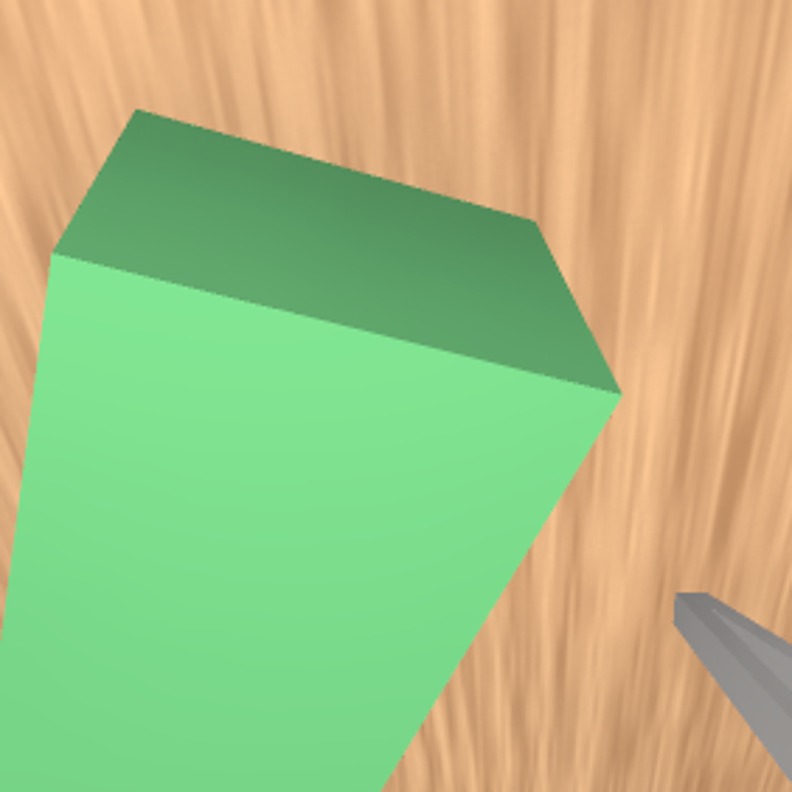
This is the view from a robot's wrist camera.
gripper has to go right for the spot at pixel (650, 608)?
[1] No
[2] Yes
2
If the gripper were to line up with the spot at pixel (414, 770), would it shift left or right?
[1] left
[2] right
2
What distance is the block from the robot's fingertips?
[1] 69 mm
[2] 15 mm
[3] 148 mm
[4] 32 mm
4
